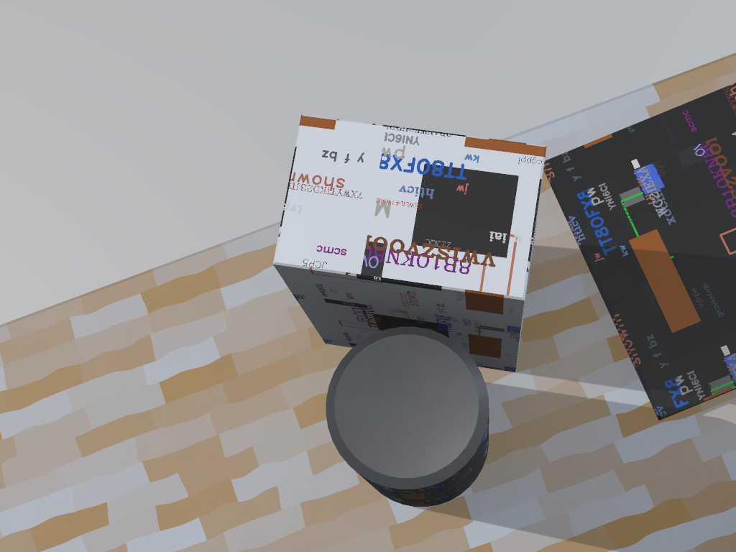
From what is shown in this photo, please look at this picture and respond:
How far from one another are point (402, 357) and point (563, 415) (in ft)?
0.464

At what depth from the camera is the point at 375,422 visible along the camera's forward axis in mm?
514

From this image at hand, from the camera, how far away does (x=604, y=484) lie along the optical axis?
62.0 centimetres

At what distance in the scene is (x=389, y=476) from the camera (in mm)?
509

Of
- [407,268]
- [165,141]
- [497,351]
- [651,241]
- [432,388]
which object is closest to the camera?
[407,268]

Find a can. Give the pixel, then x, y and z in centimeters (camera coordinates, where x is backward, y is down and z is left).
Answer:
[410, 415], at (-51.4, 5.6, -1.7)

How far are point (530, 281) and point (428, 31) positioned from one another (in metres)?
0.763

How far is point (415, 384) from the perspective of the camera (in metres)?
0.516

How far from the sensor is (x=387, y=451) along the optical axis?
511mm

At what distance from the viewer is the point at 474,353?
0.603 m

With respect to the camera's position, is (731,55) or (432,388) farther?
(731,55)

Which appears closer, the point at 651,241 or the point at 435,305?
the point at 435,305

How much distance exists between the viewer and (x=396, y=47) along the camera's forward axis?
1362 millimetres

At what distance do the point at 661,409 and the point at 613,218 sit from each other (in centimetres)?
9.8

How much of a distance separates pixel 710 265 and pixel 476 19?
0.779 m

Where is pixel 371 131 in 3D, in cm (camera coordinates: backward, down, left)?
(-49.8, -5.6, -0.1)

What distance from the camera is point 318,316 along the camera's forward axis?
579 millimetres

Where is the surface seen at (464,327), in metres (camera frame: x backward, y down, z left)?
(-0.546, 0.022, -0.041)
